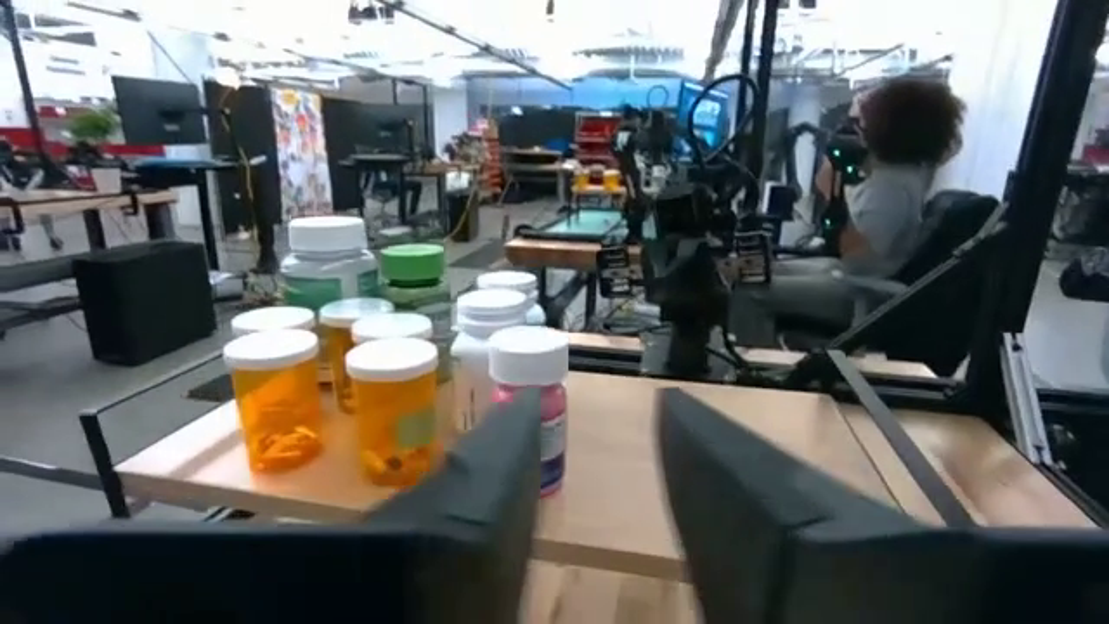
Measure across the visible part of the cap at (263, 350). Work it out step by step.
True span ≈ 4.6 cm
Edge pixels: (224, 350), (317, 350)
Span in the image = 317 - 224 = 93 px
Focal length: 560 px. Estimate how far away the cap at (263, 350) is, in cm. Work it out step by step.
Depth = focal length * true span / span in the image = 560 * 4.6 / 93 = 27.7 cm
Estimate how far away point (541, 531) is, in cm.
25.6
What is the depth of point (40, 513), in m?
1.599
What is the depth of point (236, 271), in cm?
360.3
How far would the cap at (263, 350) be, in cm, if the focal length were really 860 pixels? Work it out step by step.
Depth = focal length * true span / span in the image = 860 * 4.6 / 93 = 42.5 cm
